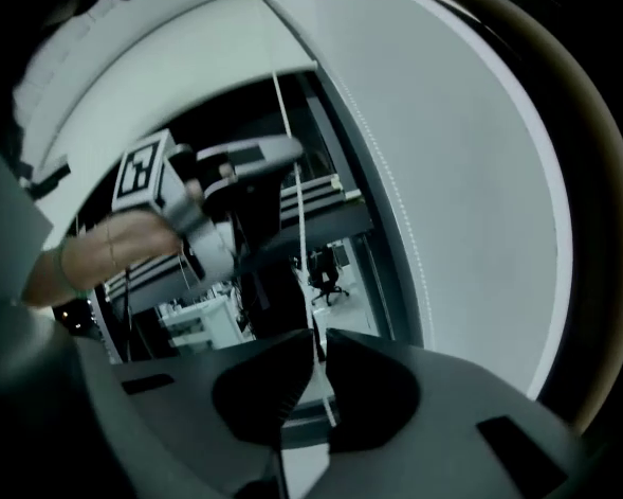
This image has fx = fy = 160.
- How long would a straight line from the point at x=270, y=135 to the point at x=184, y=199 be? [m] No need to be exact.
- 0.34 m.
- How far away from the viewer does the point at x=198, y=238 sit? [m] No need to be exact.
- 0.12 m.
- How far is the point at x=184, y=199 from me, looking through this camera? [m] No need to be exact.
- 0.11 m.
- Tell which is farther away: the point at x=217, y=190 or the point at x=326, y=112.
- The point at x=326, y=112.
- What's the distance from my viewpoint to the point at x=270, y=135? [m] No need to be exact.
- 0.34 m.
